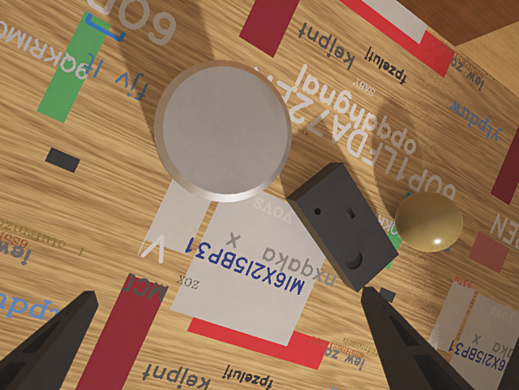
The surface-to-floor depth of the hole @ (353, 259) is 3 mm.
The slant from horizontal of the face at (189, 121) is 0 degrees.
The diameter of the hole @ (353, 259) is 18 mm.
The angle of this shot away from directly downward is 18 degrees.
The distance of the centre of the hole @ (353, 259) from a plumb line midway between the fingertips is 142 mm.
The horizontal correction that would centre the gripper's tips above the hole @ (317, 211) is 102 mm.
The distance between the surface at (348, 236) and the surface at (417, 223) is 61 mm.
